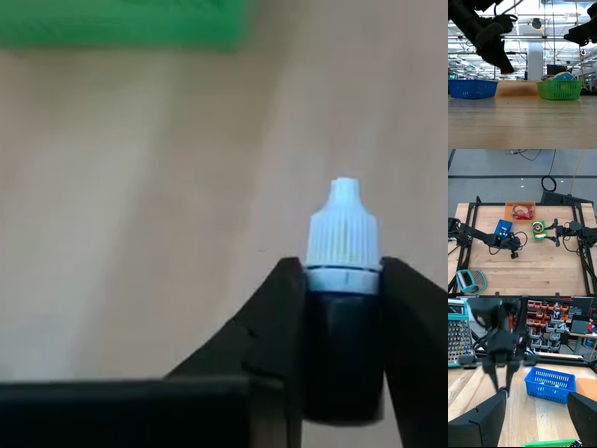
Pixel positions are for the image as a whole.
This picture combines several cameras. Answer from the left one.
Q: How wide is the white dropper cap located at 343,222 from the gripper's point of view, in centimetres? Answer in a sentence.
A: The width across the white dropper cap located at 343,222 works out to 1.4 cm.
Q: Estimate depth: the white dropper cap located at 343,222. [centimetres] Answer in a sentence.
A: The camera sees the white dropper cap located at 343,222 at a depth of 9.9 cm.
